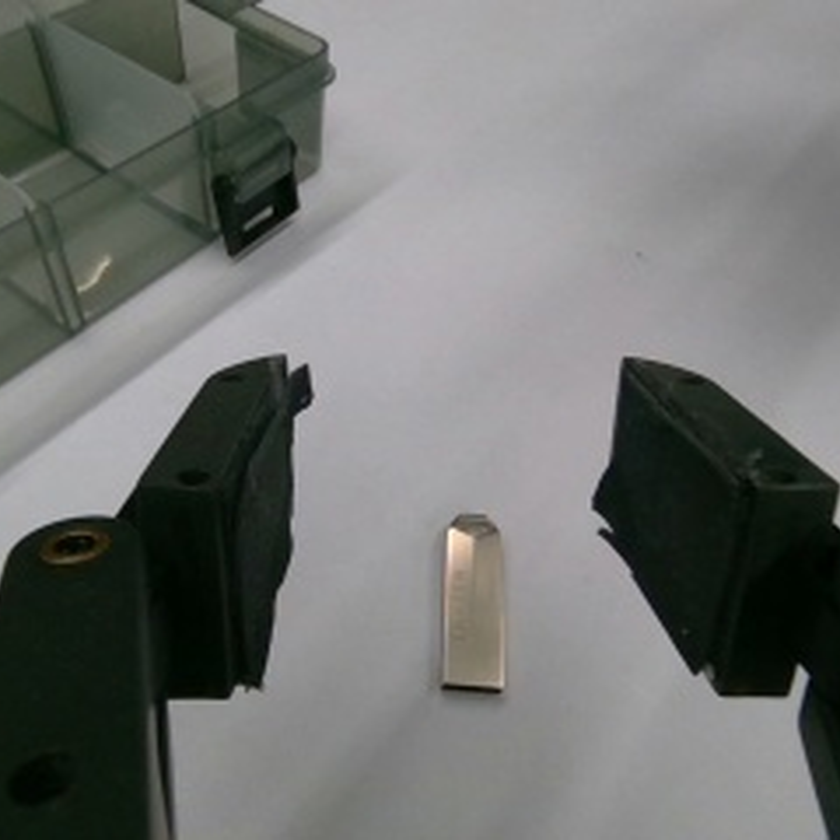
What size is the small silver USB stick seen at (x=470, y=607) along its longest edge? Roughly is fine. around 0.04 m
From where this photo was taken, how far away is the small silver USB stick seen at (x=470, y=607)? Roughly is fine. around 0.16 m
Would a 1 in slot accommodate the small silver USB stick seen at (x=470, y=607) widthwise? yes
